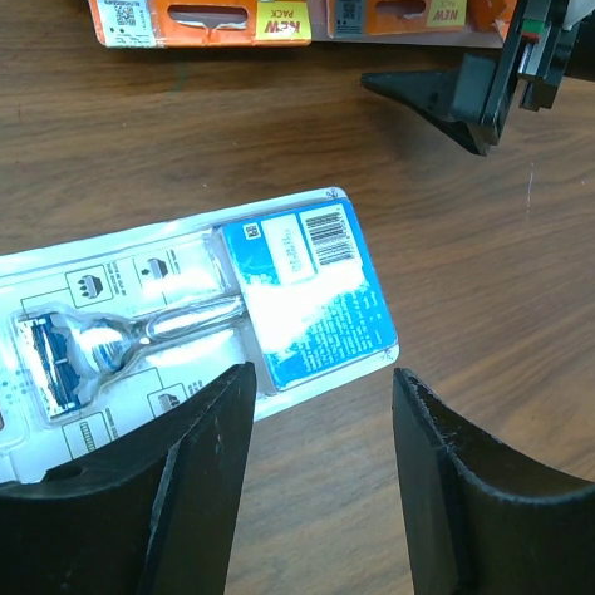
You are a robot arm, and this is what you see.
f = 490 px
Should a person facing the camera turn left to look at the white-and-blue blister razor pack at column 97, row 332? no
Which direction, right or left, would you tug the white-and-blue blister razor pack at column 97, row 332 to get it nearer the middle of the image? right
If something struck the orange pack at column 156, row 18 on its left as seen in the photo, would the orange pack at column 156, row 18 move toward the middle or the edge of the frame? the middle
